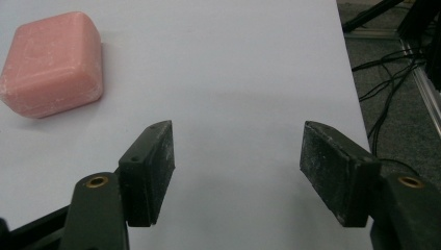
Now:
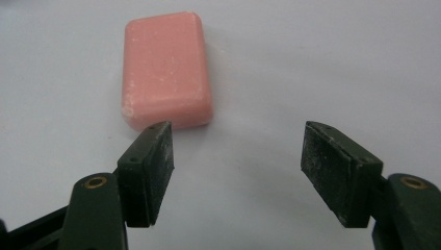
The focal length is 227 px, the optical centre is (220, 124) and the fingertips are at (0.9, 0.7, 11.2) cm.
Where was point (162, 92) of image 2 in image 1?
[38, 68]
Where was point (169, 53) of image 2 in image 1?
[50, 40]
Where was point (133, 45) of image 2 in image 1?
[18, 40]
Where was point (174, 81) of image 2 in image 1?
[51, 58]
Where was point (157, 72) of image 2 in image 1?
[36, 54]
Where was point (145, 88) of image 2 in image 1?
[21, 68]
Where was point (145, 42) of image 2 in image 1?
[29, 36]
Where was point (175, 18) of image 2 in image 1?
[62, 16]
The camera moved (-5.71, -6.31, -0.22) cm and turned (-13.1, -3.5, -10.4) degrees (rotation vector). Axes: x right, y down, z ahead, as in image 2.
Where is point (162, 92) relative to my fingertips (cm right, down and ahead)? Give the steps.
Same point in image 1: (38, 68)
Lens distortion: small
With the camera's turn undone = (38, 68) rotated by (13.1, 3.5, 10.4) degrees = (61, -21)
Disparity in y = -21 - 92 = -113 px
Pixels from centre = -21 - 124 = -145 px
Depth = (focal length · move down - pixels from centre · move ahead) / disparity = (227 · (-6.31) - (-145) · (-0.22)) / (-113) = (-1432.37 - 31.9) / (-113) = -1464.27 / (-113) = 13.0 cm
Right of the camera = (x - centre x) · depth / focal length = (162 - 220) · 13.0 / 227 = -3.3 cm
Down from the camera = (y - centre y) · depth / focal length = (92 - 124) · 13.0 / 227 = -1.8 cm
Offset = (right, down, depth) - fingertips = (-3.3, -1.8, 13.0) - (0.9, 0.7, 11.2) = (-4.2, -2.5, 1.8) cm
Between the fingers? no
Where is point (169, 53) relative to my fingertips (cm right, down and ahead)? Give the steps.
Same point in image 1: (50, 40)
Lens distortion: small
With the camera's turn undone = (50, 40) rotated by (13.1, 3.5, 10.4) degrees = (74, -53)
Disparity in y = -53 - 53 = -106 px
Pixels from centre = -53 - 124 = -177 px
Depth = (focal length · move down - pixels from centre · move ahead) / disparity = (227 · (-6.31) - (-177) · (-0.22)) / (-106) = (-1432.37 - 38.94) / (-106) = -1471.31 / (-106) = 13.9 cm
Right of the camera = (x - centre x) · depth / focal length = (169 - 220) · 13.9 / 227 = -3.1 cm
Down from the camera = (y - centre y) · depth / focal length = (53 - 124) · 13.9 / 227 = -4.3 cm
Offset = (right, down, depth) - fingertips = (-3.1, -4.3, 13.9) - (0.9, 0.7, 11.2) = (-4.0, -5.0, 2.7) cm
Between the fingers? no
